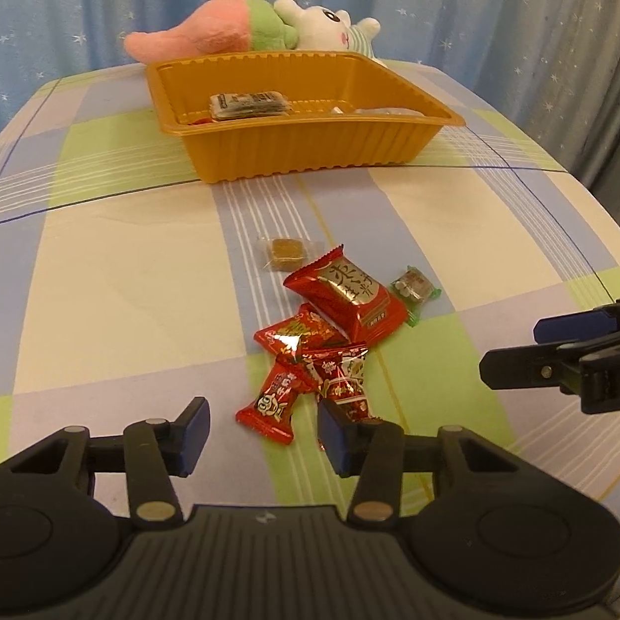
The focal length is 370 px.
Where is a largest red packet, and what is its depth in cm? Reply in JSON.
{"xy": [350, 298], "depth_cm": 20.1}
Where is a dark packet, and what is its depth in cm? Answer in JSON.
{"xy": [247, 104], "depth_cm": 34.9}
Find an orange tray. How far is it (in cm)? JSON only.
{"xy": [300, 149], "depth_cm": 28.1}
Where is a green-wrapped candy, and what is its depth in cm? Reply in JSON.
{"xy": [414, 291], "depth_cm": 22.5}
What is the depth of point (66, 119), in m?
0.384
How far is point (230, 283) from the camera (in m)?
0.240
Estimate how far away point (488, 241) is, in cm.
28.3
